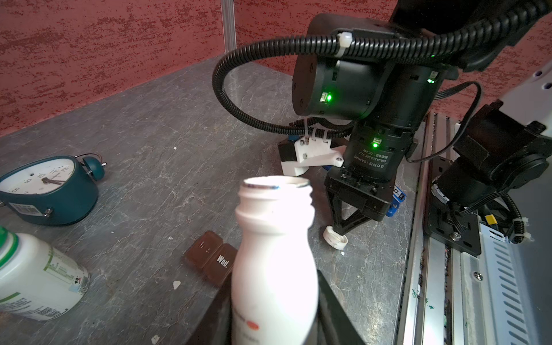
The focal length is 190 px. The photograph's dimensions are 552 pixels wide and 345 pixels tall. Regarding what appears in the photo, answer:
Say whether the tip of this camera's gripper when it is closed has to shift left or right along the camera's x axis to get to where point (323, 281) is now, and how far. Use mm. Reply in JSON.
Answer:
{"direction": "right", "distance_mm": 22}

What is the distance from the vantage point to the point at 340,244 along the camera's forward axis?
0.269 metres

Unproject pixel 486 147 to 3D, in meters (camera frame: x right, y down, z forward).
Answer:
(0.270, -0.028, 0.247)

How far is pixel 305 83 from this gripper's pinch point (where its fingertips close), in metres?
0.138

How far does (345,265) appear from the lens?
26.0cm

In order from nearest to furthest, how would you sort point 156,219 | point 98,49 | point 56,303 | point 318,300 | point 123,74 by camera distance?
point 318,300
point 56,303
point 156,219
point 98,49
point 123,74

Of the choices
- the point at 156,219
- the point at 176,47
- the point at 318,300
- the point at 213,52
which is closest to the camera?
the point at 318,300

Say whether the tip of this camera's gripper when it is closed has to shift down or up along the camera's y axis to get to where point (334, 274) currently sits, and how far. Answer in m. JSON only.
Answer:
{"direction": "down", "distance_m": 0.074}

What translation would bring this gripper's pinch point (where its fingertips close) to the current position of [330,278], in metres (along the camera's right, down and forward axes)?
(0.073, 0.077, 0.155)

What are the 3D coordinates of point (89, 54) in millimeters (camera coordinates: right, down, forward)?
(-428, -253, 449)

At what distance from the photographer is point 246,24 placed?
713mm

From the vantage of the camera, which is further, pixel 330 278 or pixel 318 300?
pixel 330 278

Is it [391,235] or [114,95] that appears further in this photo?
[114,95]

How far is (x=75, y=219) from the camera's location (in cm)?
26.7

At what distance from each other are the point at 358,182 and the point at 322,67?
11.1cm

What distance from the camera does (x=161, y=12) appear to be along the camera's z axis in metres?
0.540

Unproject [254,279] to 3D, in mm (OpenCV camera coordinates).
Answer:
(-6, 33, 65)

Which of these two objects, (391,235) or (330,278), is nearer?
(330,278)

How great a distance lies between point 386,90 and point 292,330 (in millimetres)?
178

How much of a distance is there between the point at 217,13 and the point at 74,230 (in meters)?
0.735

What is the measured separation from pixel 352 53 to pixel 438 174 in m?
0.364

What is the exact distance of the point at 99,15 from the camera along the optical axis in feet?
1.434

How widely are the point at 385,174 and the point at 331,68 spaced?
0.115 meters

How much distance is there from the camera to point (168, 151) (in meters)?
0.380

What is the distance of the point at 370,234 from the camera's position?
0.292 metres

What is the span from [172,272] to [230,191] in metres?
0.132

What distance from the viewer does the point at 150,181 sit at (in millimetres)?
329
